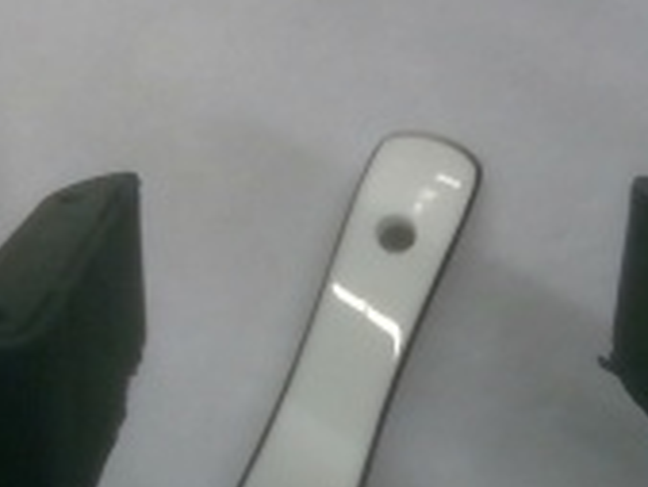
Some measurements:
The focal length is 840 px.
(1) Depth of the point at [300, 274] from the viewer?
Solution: The point at [300, 274] sits about 13.5 cm away.
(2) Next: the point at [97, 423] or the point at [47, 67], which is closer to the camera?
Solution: The point at [97, 423] is in front.
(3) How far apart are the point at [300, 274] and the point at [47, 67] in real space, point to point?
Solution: Approximately 6.0 cm.
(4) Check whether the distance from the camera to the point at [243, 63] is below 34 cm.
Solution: yes
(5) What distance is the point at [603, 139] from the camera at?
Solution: Somewhere near 13.6 cm.
